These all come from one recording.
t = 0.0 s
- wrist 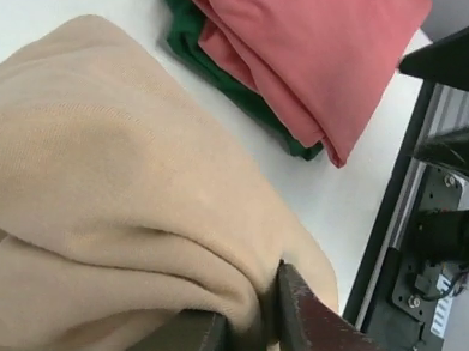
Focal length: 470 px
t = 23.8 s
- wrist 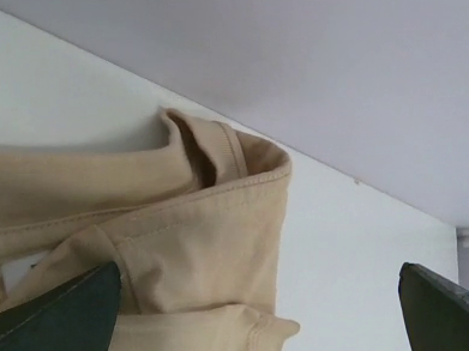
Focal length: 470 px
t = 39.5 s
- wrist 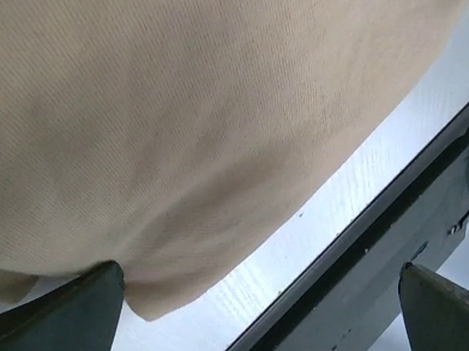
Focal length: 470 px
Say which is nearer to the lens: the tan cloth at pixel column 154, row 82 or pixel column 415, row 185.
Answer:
The nearer one is the tan cloth at pixel column 154, row 82.
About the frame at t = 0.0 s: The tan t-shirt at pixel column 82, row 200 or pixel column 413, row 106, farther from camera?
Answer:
Pixel column 413, row 106 is more distant.
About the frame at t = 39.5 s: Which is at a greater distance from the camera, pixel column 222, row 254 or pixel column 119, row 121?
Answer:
I'd go with pixel column 222, row 254.
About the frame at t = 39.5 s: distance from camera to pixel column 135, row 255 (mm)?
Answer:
Approximately 150 mm.
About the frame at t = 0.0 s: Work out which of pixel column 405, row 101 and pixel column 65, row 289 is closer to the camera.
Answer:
Pixel column 65, row 289 is closer to the camera.
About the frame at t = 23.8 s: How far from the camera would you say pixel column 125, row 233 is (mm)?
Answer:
It's 159 mm away.
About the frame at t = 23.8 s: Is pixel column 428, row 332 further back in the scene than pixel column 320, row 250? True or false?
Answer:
False
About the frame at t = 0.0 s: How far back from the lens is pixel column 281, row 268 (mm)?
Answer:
Roughly 134 mm.
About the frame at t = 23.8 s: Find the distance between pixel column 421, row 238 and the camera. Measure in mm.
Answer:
Approximately 502 mm.
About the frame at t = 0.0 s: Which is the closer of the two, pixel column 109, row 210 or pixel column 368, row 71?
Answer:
Looks like pixel column 109, row 210.
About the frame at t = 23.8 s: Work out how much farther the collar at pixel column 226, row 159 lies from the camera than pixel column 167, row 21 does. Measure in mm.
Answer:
Something like 46 mm.
